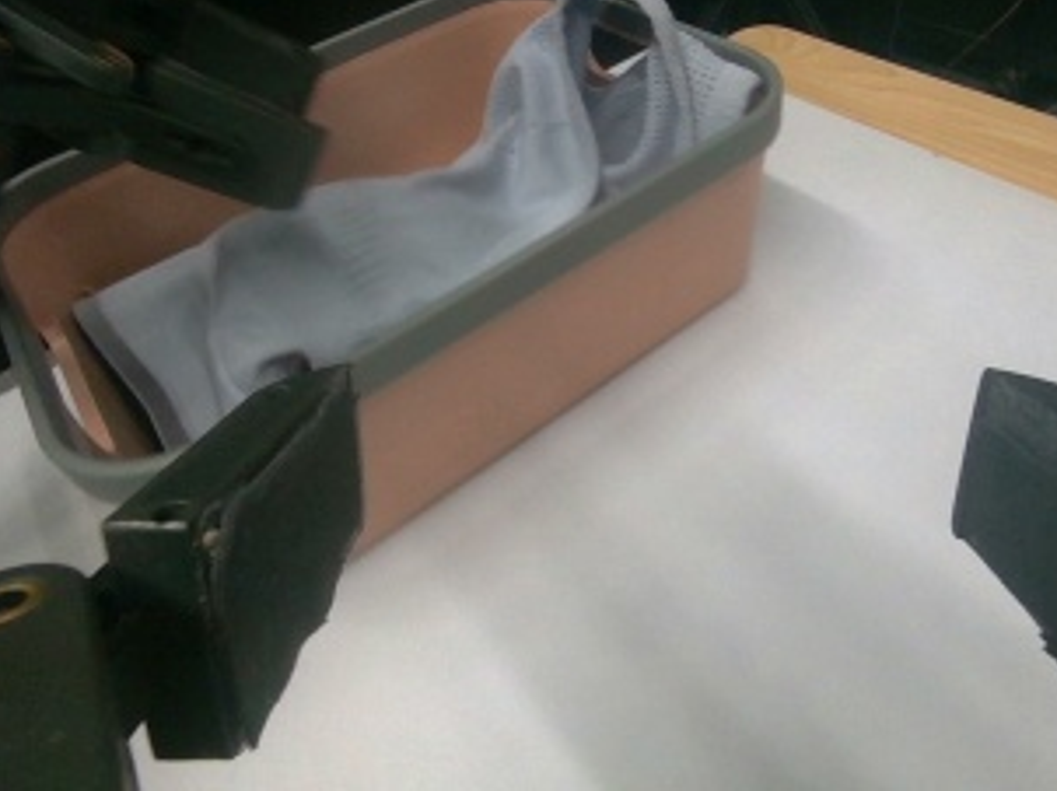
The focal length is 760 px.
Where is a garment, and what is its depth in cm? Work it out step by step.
Position in the image: (257, 309)
Edges: (137, 395), (675, 29)
Apparent span = sqrt((675 - 137)^2 + (395 - 29)^2) = 651 px
Physical span: about 24.2 cm
Distance = focal length * physical span / apparent span = 760 * 24.2 / 651 = 28.3 cm
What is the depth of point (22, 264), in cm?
28.7
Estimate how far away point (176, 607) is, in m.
0.06
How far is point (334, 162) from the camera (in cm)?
37.0
